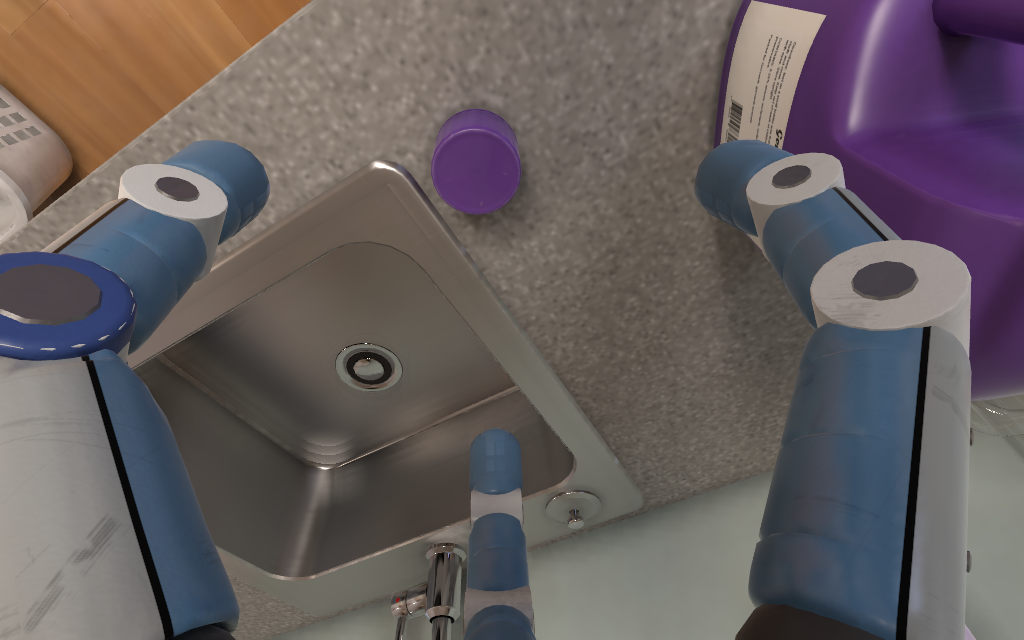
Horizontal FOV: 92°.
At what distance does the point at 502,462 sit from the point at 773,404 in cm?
44.3

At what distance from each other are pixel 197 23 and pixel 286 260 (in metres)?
1.022

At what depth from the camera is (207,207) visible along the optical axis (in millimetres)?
89

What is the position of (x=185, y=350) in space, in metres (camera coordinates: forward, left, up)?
(0.647, 0.428, -0.040)

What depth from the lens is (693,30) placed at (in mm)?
301

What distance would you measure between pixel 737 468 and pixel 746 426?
75 mm

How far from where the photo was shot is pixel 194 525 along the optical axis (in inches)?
2.13

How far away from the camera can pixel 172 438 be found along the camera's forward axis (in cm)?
6.1

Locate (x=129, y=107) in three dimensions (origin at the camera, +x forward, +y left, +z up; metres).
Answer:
(1.145, 0.888, 0.493)

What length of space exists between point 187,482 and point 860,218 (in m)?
0.103

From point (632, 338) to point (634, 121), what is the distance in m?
0.191

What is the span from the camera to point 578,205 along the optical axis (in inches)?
14.43

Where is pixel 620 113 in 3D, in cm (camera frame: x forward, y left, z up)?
(32.8, -7.2, 13.7)

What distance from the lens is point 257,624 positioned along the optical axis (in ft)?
2.501

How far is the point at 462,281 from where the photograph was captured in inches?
15.70

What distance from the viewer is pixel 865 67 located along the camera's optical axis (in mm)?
202

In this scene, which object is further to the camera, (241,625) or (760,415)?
(241,625)

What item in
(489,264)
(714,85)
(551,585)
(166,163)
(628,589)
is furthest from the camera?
(551,585)

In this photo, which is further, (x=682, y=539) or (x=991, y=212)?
(x=682, y=539)

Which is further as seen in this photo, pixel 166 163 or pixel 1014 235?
pixel 1014 235

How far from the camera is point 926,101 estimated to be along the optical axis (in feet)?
0.665

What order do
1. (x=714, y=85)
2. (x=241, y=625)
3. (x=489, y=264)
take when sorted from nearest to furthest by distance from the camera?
1. (x=714, y=85)
2. (x=489, y=264)
3. (x=241, y=625)

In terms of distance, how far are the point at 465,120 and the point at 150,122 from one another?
1.244 metres
